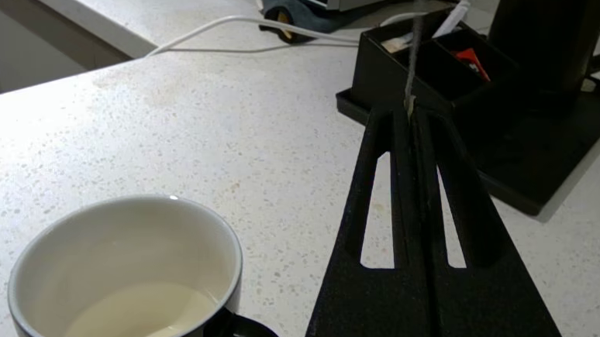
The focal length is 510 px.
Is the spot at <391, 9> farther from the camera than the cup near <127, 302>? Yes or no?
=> yes
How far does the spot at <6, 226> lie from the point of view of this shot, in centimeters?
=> Roughly 37.8 centimeters from the viewpoint.
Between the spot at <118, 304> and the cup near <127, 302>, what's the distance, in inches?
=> ~0.2 inches
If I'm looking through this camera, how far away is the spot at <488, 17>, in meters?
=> The spot at <488, 17> sits about 0.842 meters away.
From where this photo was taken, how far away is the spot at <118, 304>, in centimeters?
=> That's 28.0 centimeters.
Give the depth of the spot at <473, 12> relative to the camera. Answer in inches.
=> Around 33.8 inches.
